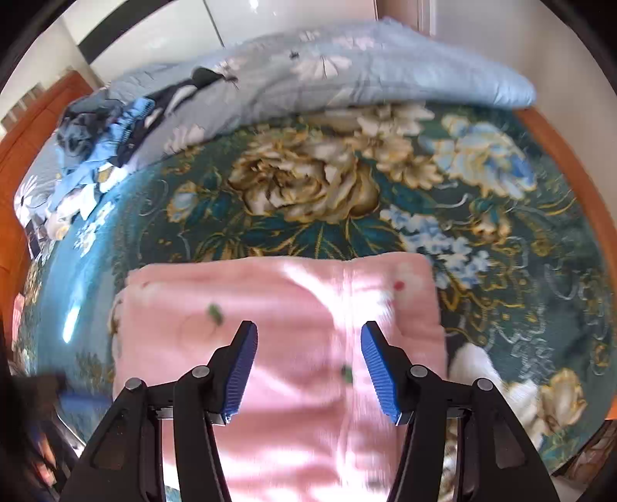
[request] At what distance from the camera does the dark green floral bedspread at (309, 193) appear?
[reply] 11.2 inches.
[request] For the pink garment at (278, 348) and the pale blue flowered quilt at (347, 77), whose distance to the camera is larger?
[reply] The pale blue flowered quilt.
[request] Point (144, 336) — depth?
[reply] 5.9 inches.
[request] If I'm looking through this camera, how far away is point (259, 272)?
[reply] 6.5 inches.
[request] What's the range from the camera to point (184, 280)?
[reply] 6.6 inches.
